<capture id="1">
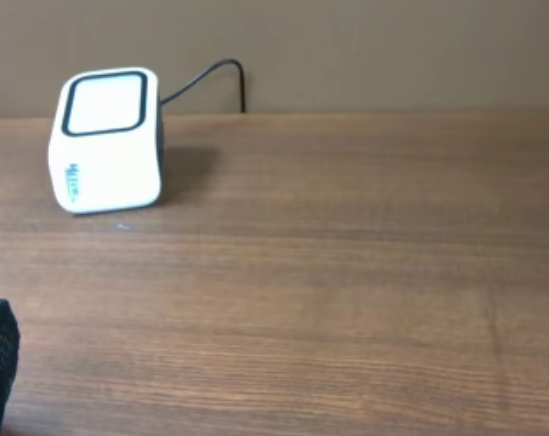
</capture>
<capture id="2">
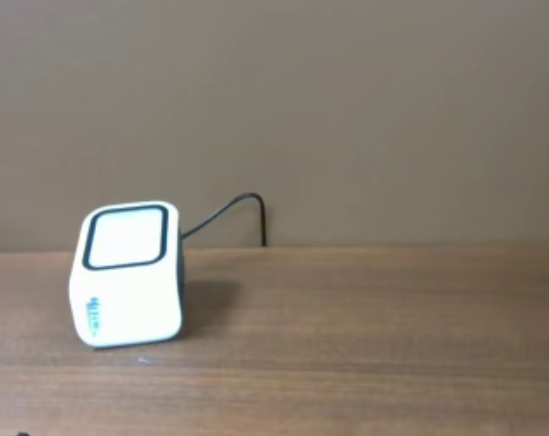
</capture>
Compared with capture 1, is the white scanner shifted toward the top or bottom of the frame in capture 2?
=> Bottom.
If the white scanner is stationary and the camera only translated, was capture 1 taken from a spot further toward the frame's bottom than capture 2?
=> Yes.
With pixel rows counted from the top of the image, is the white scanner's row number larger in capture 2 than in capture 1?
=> Yes.
